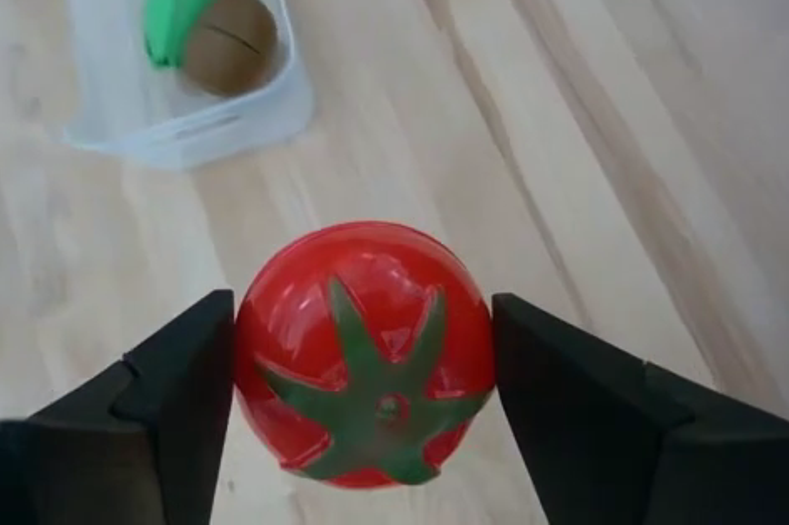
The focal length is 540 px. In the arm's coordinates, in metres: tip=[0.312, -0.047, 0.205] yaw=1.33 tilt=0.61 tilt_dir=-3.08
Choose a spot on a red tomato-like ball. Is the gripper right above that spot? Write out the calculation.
Red tomato-like ball: at (363, 351)
Where the gripper would land: (375, 324)
Gap right in the picture ≈ 0.000 m
Gap up in the picture ≈ -0.005 m
Picture right, in the arm's axes = (cos(yaw), sin(yaw)) = (cos(1.33), sin(1.33)) = (0.238, 0.971)
Picture up, in the arm's axes = (-sin(yaw), cos(yaw)) = (-0.971, 0.238)
Move = gap right * picture right + gap up * picture up = 0.000 * (0.238, 0.971) + (-0.005) * (-0.971, 0.238) = (0.005, -0.001) m
Goal = tip + move = (0.312, -0.047) + (0.005, -0.001) = (0.317, -0.048) m
Distance to move = sqrt(0.005^2 + (-0.001)^2) = 0.005 m
Lined up (within 0.02 m)? 0.005 < 0.02, so yes
